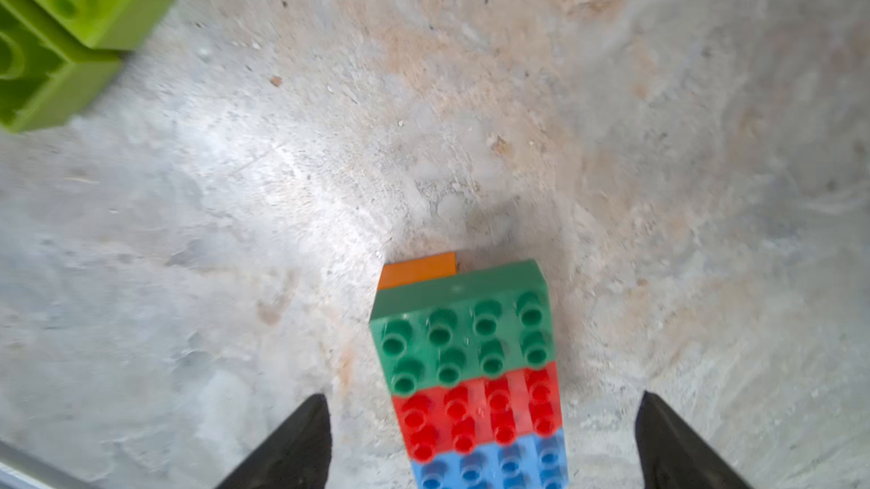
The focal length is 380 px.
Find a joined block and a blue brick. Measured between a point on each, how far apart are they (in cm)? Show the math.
Joined block: at (491, 409), depth ≈ 14.4 cm
Blue brick: at (499, 473), depth ≈ 15.6 cm
Gap across the image ≈ 3.1 cm
Depth gap = 15.6 - 14.4 = 1.2 cm
Straight-line distance = √(gap across the image² + depth gap²) = √(3.1² + 1.2²) = 3.3 cm
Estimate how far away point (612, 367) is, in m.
0.197
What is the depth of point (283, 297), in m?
0.170
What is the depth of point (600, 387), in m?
0.201
